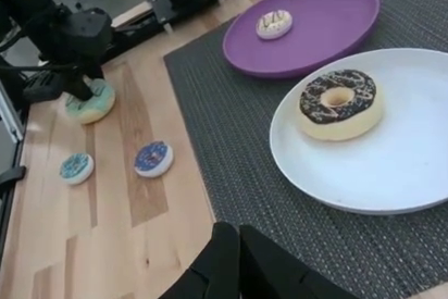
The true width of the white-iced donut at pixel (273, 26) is 4.8 cm.
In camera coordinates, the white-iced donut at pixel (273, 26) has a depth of 47.6 cm.
